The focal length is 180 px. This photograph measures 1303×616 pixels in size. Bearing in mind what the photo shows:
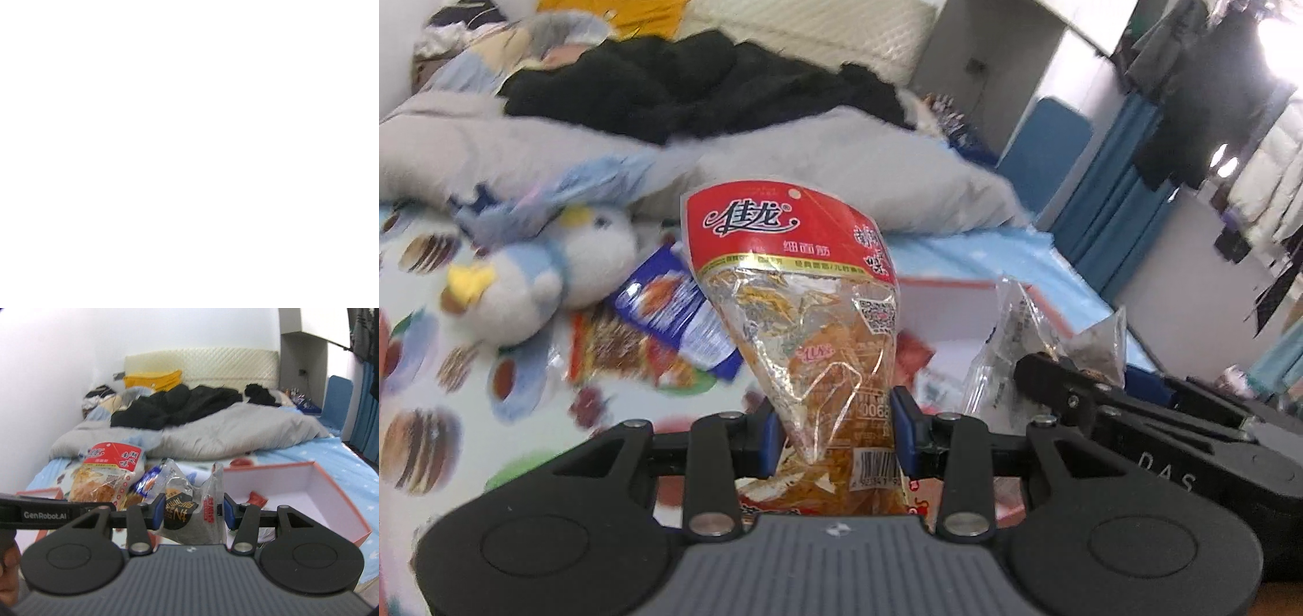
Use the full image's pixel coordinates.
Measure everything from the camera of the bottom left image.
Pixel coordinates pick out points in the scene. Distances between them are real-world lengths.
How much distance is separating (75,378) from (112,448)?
75.30 inches

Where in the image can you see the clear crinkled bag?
[190, 504]

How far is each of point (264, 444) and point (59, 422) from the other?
5.571ft

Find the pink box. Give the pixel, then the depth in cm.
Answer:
(336, 498), 33.6 cm

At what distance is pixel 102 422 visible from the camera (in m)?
1.075

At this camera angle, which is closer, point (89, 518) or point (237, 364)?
point (89, 518)

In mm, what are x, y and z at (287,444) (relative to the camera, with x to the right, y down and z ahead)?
(443, -48, 738)

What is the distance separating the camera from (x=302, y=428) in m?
0.741

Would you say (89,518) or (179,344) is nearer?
(89,518)

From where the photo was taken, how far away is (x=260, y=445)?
0.689 meters

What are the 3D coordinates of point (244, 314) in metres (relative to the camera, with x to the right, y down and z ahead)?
(0.604, -1.624, 1.492)

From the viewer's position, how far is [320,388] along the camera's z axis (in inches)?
58.49

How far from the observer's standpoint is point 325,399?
1439 millimetres

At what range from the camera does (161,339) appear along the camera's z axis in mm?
1696

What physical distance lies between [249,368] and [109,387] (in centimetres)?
174.5

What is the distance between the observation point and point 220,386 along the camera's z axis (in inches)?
73.05

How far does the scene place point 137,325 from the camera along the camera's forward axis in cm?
160.2

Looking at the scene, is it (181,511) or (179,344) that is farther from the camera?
(179,344)

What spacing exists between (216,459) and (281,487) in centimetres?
28.7
